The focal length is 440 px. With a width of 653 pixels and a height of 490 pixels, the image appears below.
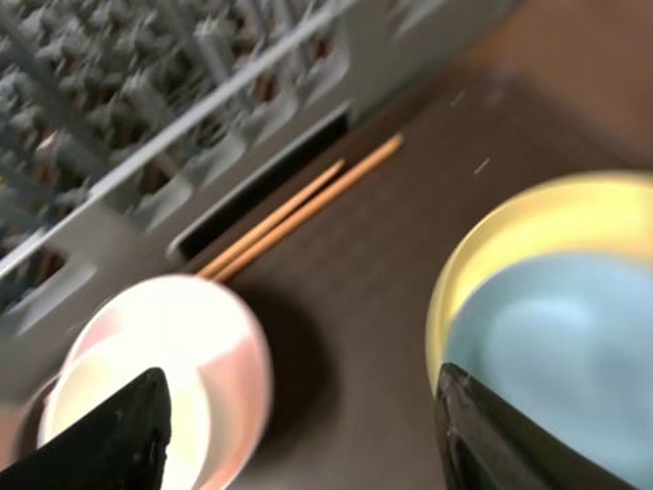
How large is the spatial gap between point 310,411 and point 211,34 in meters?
0.224

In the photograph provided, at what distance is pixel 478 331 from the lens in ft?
0.810

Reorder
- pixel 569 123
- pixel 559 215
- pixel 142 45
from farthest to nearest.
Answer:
pixel 142 45 → pixel 569 123 → pixel 559 215

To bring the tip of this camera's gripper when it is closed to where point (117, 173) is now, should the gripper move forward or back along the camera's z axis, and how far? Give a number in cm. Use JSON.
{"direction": "forward", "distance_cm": 11.7}

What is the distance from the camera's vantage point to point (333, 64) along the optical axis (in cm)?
25.3

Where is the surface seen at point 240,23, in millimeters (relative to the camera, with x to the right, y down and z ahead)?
(-72, -183, 358)

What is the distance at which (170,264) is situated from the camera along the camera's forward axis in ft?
0.915

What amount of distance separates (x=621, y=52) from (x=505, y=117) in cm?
9.0

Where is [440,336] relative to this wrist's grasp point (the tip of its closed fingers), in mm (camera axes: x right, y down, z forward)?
(67, 14, 143)

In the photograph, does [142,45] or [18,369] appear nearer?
[18,369]

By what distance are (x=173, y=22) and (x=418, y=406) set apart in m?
0.353

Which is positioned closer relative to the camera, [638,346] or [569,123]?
[638,346]

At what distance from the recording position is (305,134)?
0.278 m

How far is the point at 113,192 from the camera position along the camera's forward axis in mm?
220

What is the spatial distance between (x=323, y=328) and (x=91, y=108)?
10.61 inches

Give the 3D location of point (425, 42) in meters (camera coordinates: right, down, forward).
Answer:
(0.064, -0.132, 0.292)

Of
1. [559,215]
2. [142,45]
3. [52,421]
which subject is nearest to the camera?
[52,421]

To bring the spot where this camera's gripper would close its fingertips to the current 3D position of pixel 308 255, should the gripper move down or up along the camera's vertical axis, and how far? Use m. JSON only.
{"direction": "up", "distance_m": 0.028}

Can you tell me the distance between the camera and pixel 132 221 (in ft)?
0.779

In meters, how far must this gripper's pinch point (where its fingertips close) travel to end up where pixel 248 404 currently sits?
0.136

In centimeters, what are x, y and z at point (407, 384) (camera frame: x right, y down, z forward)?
(4.4, 7.7, 24.9)

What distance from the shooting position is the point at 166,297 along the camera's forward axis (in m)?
0.246

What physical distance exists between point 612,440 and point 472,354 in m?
0.072

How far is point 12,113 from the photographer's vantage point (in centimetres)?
35.6

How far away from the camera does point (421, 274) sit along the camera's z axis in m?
0.269

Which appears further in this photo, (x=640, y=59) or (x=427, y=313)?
(x=640, y=59)

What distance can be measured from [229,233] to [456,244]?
14.3 cm
